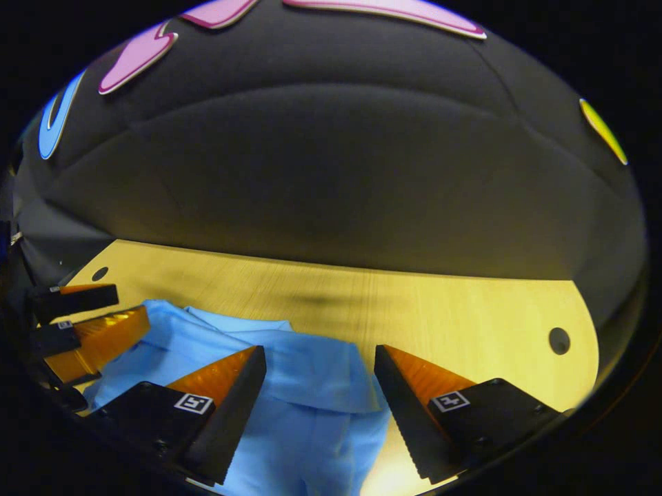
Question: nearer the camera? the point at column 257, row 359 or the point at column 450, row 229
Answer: point at column 257, row 359

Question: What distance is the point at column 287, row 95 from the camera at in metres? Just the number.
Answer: 0.119

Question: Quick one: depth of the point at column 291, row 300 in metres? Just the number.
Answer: 0.255

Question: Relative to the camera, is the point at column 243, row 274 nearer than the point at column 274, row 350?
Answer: no

